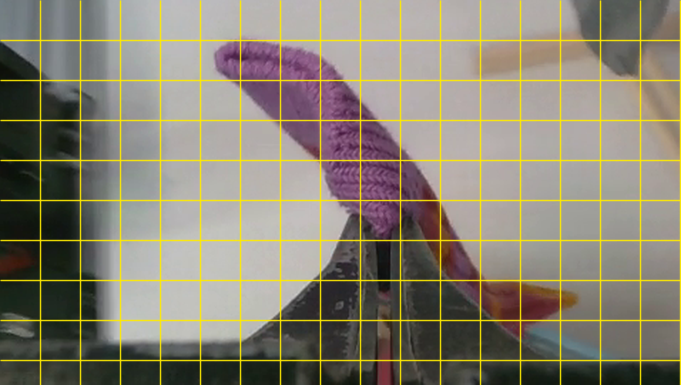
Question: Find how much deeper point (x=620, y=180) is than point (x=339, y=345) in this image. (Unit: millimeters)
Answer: 423mm

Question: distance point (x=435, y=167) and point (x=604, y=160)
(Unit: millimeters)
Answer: 148mm

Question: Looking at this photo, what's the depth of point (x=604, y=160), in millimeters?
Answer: 509mm

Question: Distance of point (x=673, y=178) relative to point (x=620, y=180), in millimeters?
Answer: 48mm

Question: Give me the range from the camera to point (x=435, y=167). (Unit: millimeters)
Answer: 506mm

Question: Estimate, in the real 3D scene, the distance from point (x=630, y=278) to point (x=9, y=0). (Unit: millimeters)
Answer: 593mm

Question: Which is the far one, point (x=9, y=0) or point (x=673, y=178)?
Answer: point (x=9, y=0)

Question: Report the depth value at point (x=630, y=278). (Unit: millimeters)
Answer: 460mm

